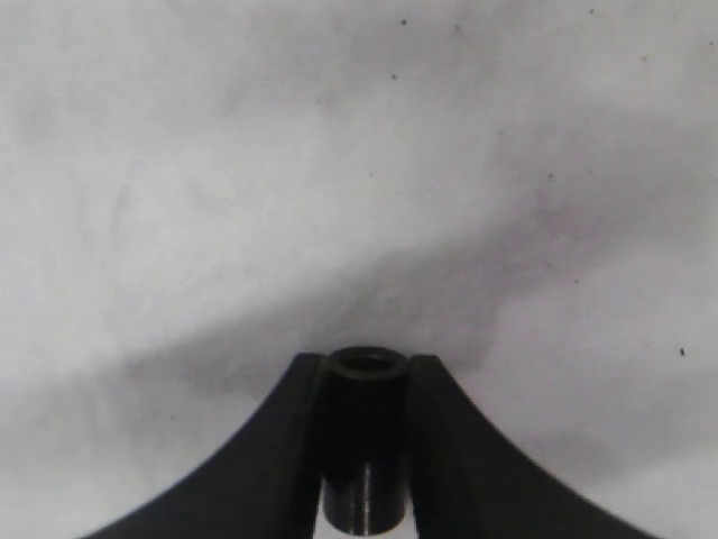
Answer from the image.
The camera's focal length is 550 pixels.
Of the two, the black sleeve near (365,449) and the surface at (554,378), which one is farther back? The surface at (554,378)
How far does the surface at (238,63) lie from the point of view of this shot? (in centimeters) 11.1 cm
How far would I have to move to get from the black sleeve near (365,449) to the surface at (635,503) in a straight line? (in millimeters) 77 mm
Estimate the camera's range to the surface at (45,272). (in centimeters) 11.4 cm
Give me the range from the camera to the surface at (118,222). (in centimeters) 11.4 cm
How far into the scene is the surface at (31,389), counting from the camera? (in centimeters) 11.8 cm
